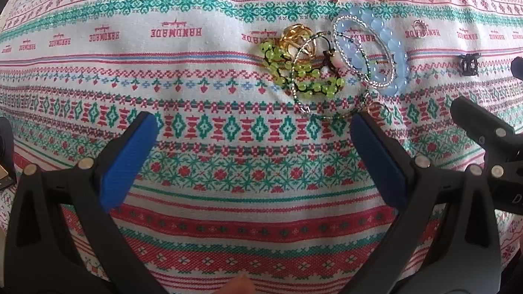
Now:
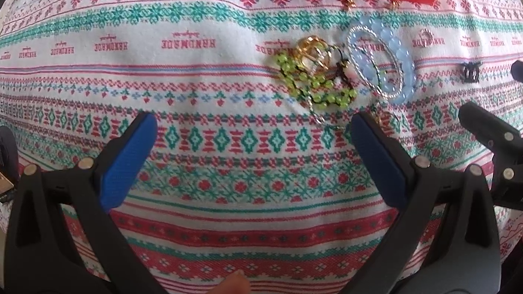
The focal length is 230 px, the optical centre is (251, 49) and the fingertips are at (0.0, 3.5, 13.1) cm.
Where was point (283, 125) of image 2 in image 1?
[266, 113]
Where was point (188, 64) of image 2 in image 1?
[175, 52]
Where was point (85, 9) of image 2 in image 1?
[82, 2]
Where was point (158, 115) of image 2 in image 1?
[144, 101]
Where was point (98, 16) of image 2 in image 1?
[94, 8]
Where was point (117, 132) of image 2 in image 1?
[105, 118]
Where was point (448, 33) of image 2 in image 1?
[444, 25]
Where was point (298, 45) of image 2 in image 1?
[283, 34]
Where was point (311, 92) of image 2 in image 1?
[296, 80]
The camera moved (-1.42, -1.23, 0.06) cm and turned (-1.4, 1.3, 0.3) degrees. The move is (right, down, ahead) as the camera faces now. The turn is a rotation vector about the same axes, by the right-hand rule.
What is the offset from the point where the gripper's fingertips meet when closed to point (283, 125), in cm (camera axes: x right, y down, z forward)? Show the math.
In image 1: (266, 113)
Lens distortion: small
Without the rotation = (266, 113) rotated by (1.4, -1.3, -0.3) degrees = (261, 107)
Parallax in x = 261 - 283 = -22 px
Pixels from centre = 261 - 251 = 10 px
Depth = (focal length * move right - pixels from centre * move ahead) / parallax = (230 * (-1.42) - 10 * 0.06) / (-22) = (-326.6 - 0.6) / (-22) = -327.2 / (-22) = 14.9 cm
Right of the camera ~ 2.1 cm
Down from the camera ~ 5.1 cm
Offset = (right, down, depth) - fingertips = (2.1, 5.1, 14.9) - (0.0, 3.5, 13.1) = (2.1, 1.6, 1.8) cm
Between the fingers? no
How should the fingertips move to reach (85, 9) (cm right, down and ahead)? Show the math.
In image 1: (82, 2)
Lens distortion: too large to triangulate
Depth ~ 16.8 cm
Right of the camera ~ -15.2 cm
Down from the camera ~ -3.7 cm
Offset = (right, down, depth) - fingertips = (-15.2, -3.7, 16.8) - (0.0, 3.5, 13.1) = (-15.2, -7.2, 3.7) cm
Between the fingers? no
